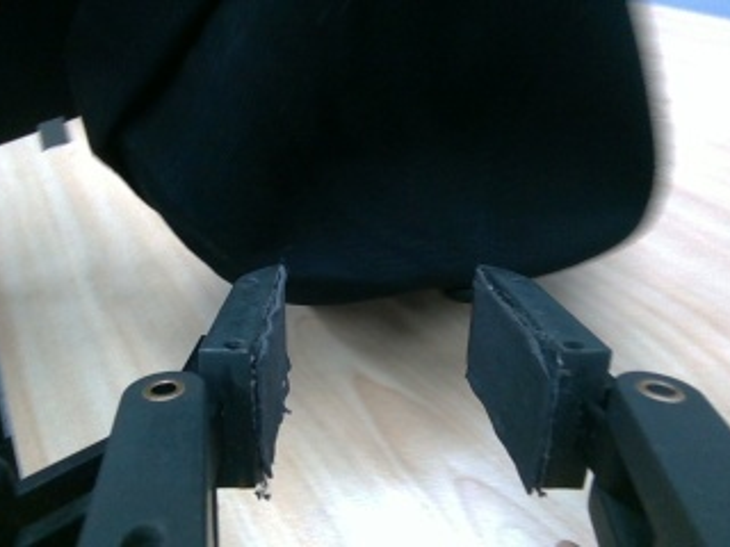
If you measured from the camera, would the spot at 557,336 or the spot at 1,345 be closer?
The spot at 557,336.
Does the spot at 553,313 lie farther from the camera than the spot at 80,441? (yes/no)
No.
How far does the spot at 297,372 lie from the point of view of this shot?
21.1 centimeters.
